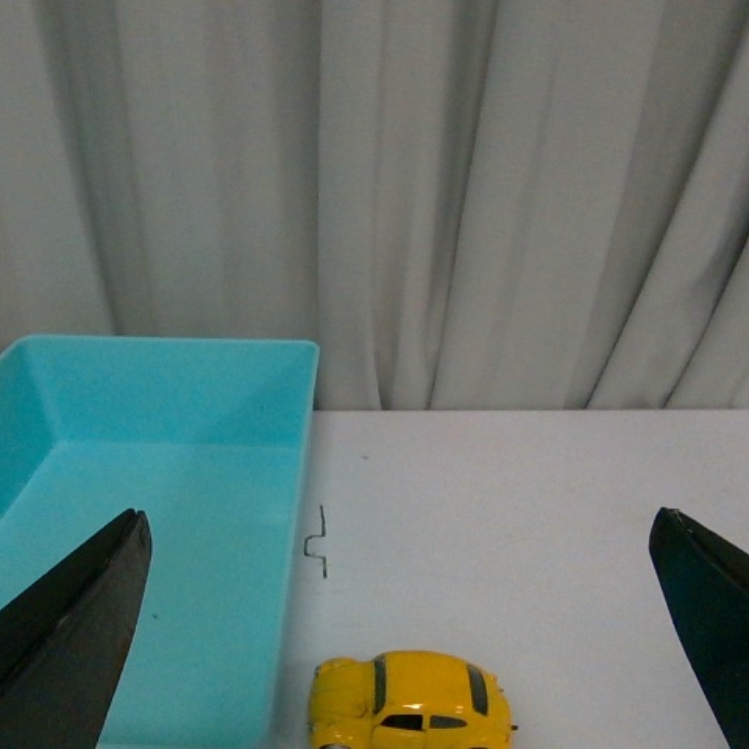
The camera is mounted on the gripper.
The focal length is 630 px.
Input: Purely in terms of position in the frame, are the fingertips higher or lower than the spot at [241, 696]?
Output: higher
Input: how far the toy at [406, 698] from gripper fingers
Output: around 0.244m
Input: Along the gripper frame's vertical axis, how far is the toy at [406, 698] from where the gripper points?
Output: down 0.217m
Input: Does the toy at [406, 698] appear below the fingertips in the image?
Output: yes
